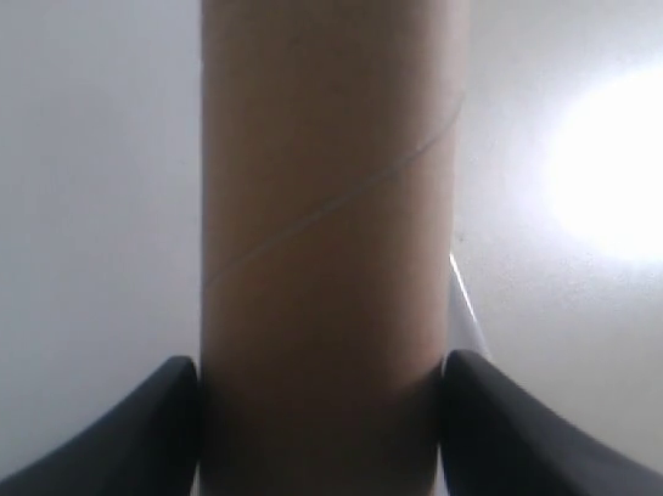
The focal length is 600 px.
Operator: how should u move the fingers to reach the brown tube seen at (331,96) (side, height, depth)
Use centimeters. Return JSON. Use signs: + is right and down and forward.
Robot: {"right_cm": 0.0, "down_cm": -6.4, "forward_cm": -0.6}
